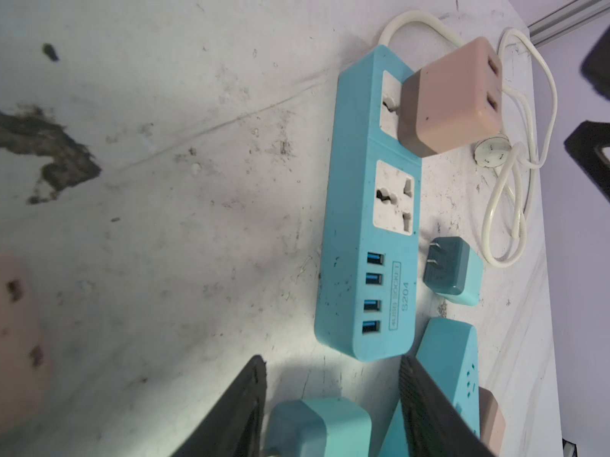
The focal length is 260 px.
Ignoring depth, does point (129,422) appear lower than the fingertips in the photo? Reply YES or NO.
YES.
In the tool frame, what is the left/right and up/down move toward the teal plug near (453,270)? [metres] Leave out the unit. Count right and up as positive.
[0.091, -0.029]
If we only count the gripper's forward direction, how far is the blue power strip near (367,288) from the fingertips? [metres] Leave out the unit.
0.039
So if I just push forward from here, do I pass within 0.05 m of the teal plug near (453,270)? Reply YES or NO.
NO.
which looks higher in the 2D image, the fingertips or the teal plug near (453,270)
The teal plug near (453,270).
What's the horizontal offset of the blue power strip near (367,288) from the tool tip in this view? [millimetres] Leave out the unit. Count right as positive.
16
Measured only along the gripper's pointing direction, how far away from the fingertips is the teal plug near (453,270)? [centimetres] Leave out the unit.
9.8
